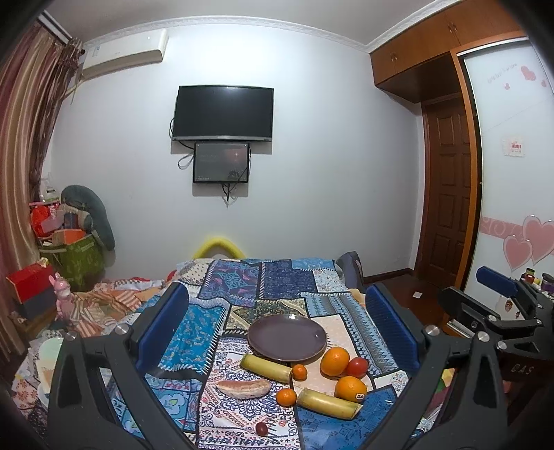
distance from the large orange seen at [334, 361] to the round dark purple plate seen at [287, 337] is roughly 16.0 cm
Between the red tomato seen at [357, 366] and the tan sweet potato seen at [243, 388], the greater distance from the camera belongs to the red tomato.
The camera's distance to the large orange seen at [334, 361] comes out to 34.7 cm.
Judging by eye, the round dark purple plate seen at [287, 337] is 47.9 cm from the camera.
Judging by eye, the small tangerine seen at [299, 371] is 34.2 cm from the camera.
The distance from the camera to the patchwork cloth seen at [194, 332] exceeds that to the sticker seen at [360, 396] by 19.7 cm.
